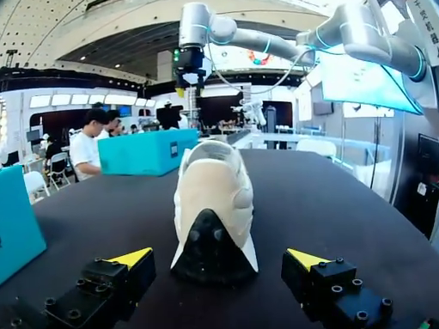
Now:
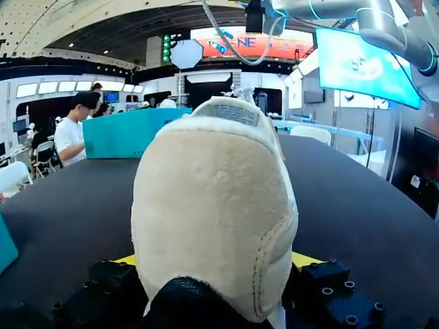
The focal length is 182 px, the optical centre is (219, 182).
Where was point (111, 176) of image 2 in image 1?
[125, 191]
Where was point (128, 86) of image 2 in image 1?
[140, 100]
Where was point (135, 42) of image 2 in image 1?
[146, 56]
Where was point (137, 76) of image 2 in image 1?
[149, 90]
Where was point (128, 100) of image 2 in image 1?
[141, 114]
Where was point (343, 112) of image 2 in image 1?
[351, 123]
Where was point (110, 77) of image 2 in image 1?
[122, 91]
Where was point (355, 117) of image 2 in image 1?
[363, 127]
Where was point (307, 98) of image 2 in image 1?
[316, 109]
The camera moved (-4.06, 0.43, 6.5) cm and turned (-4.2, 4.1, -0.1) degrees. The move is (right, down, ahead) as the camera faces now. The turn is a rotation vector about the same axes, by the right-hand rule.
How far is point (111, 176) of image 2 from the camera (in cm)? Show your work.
Match in image 1: (125, 191)
Lens distortion: too large to triangulate
Estimated depth ≈ 35.1 cm
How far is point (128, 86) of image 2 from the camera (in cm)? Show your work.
Match in image 1: (140, 100)
Lens distortion: too large to triangulate
Estimated depth ≈ 623.3 cm
